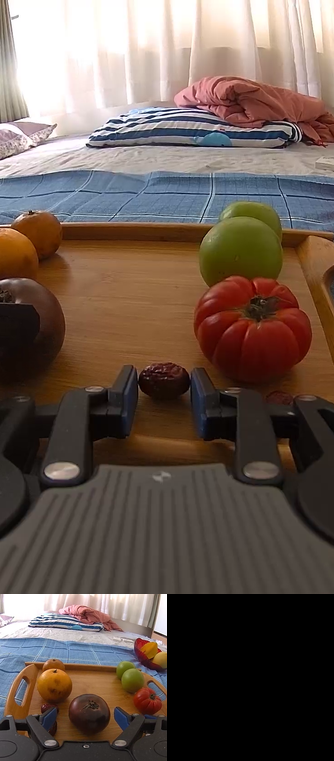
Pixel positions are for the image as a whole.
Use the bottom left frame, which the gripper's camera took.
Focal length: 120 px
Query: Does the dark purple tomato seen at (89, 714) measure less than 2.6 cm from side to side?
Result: No
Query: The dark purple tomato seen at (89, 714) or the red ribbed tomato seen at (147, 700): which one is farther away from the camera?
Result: The red ribbed tomato
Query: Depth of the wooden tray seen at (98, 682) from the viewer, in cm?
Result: Approximately 31.0 cm
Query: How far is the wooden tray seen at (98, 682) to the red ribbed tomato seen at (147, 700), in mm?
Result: Approximately 136 mm
